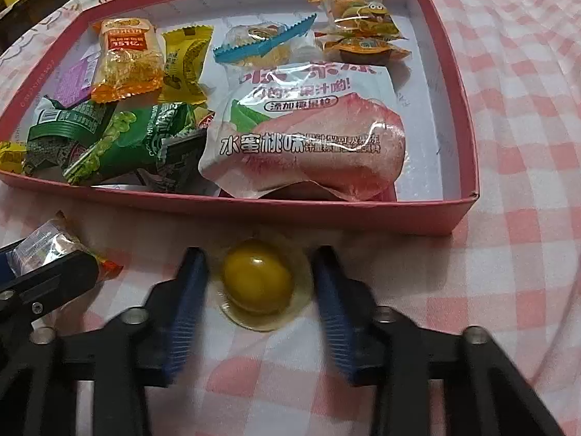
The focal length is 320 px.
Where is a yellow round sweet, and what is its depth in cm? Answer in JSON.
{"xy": [256, 275], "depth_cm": 10.5}
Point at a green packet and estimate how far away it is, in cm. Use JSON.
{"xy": [141, 130], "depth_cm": 11.8}
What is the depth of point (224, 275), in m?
0.11
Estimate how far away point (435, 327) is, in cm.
9.1
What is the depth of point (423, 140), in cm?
12.9
